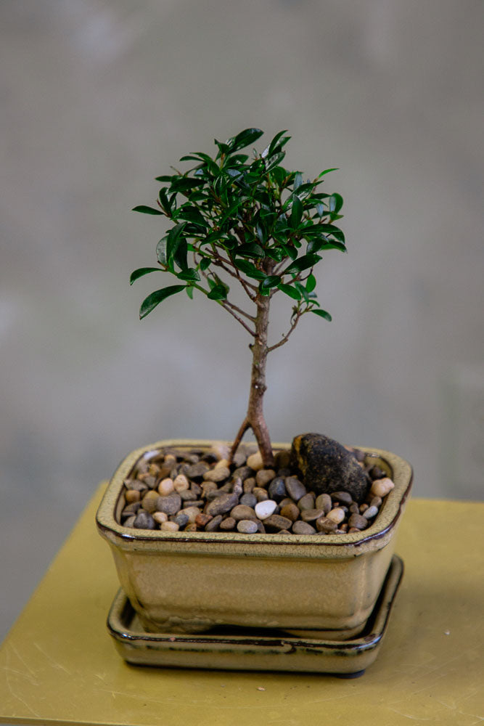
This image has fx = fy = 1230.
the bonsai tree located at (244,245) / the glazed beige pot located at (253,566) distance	16.9 cm
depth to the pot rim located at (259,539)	63.1 cm
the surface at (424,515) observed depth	82.8 cm
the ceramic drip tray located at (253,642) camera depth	65.0 cm
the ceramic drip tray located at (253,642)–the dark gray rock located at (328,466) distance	10.4 cm
